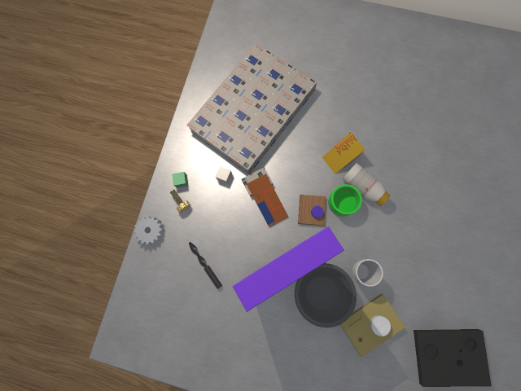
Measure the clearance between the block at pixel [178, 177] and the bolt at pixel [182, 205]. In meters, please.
Around 0.006m
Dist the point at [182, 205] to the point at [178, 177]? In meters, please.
Around 0.060m
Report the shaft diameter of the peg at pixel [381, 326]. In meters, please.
Around 0.035m
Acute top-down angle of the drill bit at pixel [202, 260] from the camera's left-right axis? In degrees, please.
Around 54°
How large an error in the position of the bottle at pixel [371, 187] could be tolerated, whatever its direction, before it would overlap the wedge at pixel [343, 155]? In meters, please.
Around 0.009m
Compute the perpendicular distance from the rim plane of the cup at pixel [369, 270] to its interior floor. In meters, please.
Around 0.055m
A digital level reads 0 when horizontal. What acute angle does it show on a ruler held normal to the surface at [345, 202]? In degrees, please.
Around 90°
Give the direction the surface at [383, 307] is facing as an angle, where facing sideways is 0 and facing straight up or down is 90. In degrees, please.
Around 90°
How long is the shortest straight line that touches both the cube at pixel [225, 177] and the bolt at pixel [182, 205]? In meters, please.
Around 0.075m
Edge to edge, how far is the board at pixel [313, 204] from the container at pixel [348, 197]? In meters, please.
Around 0.006m
